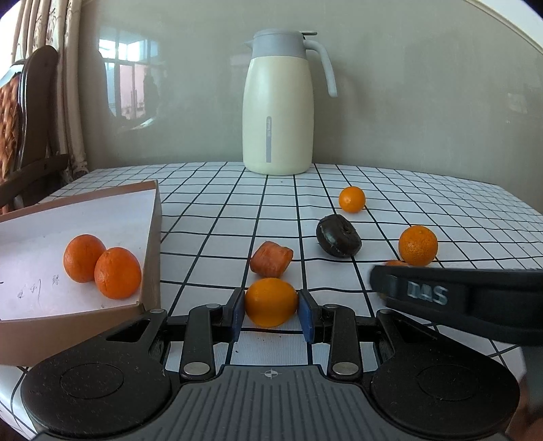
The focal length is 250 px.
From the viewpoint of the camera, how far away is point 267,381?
56mm

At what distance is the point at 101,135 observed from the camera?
54.7cm

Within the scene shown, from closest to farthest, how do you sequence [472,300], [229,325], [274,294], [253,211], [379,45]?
[472,300]
[229,325]
[274,294]
[253,211]
[379,45]

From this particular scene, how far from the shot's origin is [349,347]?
7.1 centimetres

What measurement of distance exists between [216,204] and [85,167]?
54.0cm

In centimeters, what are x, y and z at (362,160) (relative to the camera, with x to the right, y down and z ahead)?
(21.4, -17.3, 55.3)

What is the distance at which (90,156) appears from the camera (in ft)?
1.885

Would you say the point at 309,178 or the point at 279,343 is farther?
the point at 309,178

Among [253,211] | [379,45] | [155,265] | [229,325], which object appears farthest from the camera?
[379,45]

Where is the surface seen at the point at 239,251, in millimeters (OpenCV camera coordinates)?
(-30, 16, 237)

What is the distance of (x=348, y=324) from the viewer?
0.085 meters

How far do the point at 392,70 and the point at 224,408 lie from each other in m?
0.644

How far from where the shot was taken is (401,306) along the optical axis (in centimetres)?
9.6

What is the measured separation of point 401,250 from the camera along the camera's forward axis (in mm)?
210

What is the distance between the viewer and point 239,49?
0.451 meters

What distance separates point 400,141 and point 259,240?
476 mm

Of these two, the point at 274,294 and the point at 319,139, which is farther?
the point at 319,139

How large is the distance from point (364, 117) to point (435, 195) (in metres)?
0.245

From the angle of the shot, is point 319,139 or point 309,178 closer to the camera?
point 309,178

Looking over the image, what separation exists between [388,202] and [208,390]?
0.367 m

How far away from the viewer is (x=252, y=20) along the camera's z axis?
0.415 m

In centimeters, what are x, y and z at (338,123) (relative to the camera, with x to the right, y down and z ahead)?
(15.2, -24.7, 51.8)

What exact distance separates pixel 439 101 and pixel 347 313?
0.643m
